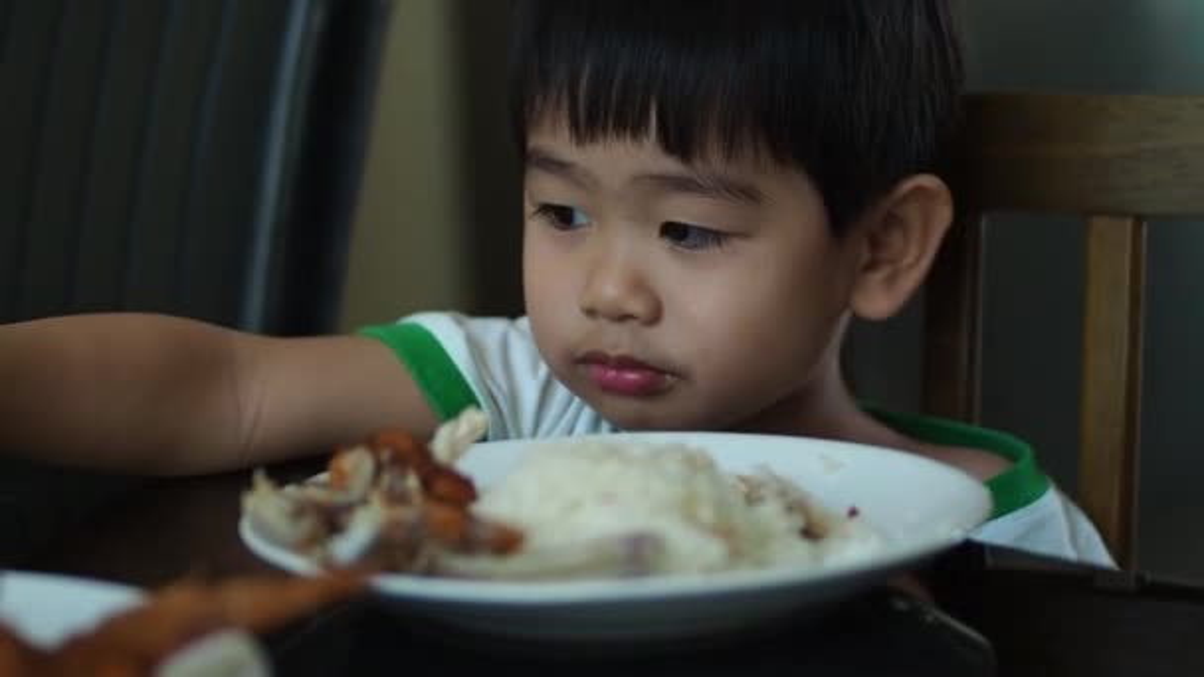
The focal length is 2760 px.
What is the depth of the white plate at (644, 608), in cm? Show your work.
Edges: (372, 589), (986, 495)
True size ~ 14.2 cm
Size in pixels = sqrt((986 - 372)**2 + (589 - 495)**2) = 621 px
Distance from the camera = focal length * true size / size in pixels = 2760 * 14.2 / 621 = 63.1 cm
